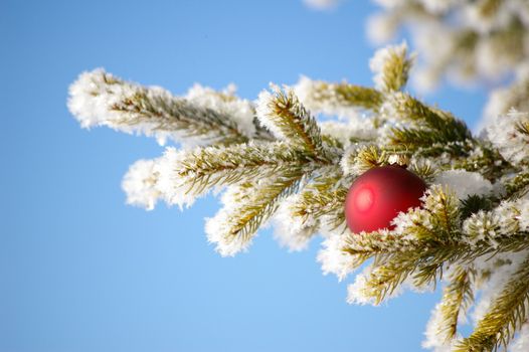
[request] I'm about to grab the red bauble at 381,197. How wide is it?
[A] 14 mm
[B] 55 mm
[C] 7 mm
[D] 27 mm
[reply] B
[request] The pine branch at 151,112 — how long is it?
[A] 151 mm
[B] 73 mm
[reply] A
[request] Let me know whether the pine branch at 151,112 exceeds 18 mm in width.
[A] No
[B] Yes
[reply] B
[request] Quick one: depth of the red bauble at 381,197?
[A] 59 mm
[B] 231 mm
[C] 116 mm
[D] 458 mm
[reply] D
